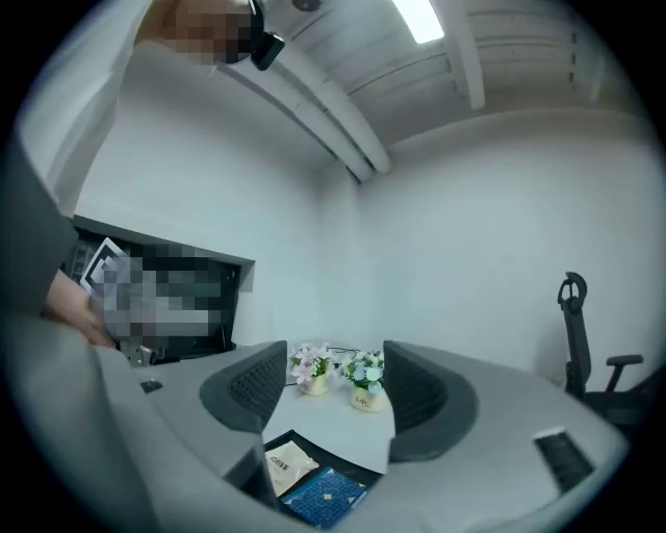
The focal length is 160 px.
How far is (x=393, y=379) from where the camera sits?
0.285ft

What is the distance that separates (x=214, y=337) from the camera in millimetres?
969

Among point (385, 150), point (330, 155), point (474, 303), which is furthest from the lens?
point (330, 155)

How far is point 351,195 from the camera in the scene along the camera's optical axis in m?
1.42

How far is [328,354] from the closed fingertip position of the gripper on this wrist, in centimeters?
48.6

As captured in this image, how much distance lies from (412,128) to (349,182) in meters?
0.84

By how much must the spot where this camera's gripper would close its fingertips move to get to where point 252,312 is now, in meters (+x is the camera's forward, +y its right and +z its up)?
(0.343, -0.256, -0.102)

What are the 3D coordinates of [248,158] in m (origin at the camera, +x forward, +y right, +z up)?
(1.018, -0.696, 0.841)

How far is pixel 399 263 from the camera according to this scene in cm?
120.6

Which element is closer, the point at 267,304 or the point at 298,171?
the point at 267,304

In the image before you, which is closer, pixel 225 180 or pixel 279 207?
pixel 225 180

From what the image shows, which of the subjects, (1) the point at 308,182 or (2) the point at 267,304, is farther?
(1) the point at 308,182

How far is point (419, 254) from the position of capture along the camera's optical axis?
3.645ft

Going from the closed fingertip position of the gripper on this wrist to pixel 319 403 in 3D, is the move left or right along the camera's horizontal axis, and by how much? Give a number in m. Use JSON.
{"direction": "left", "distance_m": 0.044}

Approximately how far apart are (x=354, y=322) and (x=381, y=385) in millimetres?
789

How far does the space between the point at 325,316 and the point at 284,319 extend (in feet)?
1.13

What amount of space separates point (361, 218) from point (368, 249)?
0.34 meters

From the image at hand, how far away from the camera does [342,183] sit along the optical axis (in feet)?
4.78

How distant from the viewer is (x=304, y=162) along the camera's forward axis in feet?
5.04

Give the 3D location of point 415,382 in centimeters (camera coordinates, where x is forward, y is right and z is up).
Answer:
(6.6, 4.3, -6.4)

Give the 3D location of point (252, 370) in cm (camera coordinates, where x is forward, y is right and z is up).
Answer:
(6.8, -4.4, -5.6)

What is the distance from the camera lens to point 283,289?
44.27 inches

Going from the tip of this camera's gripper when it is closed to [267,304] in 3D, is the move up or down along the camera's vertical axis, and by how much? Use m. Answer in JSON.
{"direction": "down", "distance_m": 0.086}

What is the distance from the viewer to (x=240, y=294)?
47.5 cm

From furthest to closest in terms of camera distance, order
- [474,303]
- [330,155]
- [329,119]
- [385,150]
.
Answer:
[330,155] → [385,150] → [329,119] → [474,303]

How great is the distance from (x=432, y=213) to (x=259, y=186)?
4.495 ft

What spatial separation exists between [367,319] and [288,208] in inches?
46.27
